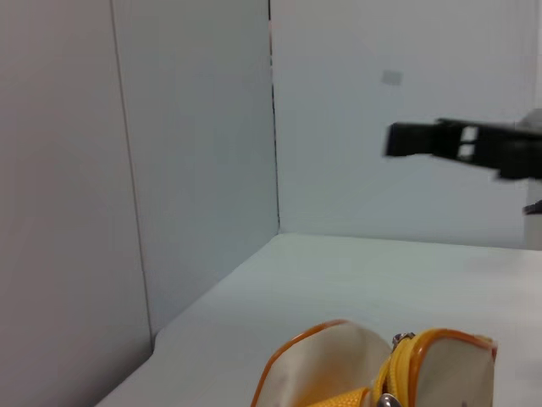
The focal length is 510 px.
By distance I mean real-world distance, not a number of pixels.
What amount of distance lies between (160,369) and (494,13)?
0.66 meters

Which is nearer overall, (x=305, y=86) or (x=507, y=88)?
(x=507, y=88)

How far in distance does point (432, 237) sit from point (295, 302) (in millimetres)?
320

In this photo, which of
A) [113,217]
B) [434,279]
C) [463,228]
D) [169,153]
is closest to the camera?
[113,217]

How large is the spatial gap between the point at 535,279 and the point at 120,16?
1.975 ft

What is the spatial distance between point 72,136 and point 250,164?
38.8 centimetres

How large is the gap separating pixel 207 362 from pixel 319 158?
465 mm

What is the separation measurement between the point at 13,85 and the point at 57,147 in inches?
2.48

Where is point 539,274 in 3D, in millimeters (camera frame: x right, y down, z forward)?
(370, 92, 704)

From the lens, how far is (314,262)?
0.79 m

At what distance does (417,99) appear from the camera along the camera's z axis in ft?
2.68

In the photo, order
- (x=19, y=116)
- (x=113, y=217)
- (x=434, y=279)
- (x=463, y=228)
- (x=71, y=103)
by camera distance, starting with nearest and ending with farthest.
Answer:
1. (x=19, y=116)
2. (x=71, y=103)
3. (x=113, y=217)
4. (x=434, y=279)
5. (x=463, y=228)

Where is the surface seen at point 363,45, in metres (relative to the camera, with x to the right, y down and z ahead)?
(0.157, -0.256, 0.826)

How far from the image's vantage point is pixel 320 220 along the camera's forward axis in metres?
0.93

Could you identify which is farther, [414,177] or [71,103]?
[414,177]

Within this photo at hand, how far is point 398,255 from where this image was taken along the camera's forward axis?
31.68 inches

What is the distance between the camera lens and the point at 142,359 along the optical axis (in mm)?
573

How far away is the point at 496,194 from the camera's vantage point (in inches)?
32.00

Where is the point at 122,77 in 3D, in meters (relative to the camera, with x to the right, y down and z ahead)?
(-0.145, -0.130, 0.526)

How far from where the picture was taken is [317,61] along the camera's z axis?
0.86 metres

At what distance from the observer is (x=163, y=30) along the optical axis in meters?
0.59

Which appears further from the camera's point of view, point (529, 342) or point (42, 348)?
point (529, 342)

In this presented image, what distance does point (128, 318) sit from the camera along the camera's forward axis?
1.800ft
